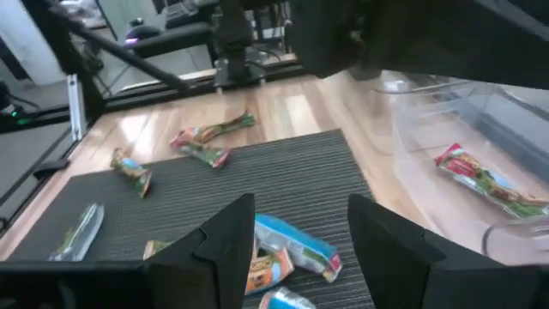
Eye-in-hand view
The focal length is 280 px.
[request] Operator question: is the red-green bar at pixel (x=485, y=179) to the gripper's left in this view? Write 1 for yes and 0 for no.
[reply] 0
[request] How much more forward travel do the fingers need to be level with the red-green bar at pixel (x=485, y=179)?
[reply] 195 millimetres forward.
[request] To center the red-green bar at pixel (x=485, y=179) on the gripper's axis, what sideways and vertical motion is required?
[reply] The sideways and vertical offset from the gripper's axis to the red-green bar at pixel (x=485, y=179) is 230 millimetres right and 82 millimetres down.
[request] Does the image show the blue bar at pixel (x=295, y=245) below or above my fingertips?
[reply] In the image, the blue bar at pixel (x=295, y=245) is below the fingertips.
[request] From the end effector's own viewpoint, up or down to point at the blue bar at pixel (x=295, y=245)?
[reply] Move down in the image.
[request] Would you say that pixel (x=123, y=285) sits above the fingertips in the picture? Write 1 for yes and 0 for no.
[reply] 0.
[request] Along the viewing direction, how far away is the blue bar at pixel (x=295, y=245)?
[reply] The blue bar at pixel (x=295, y=245) sits about 286 millimetres away.
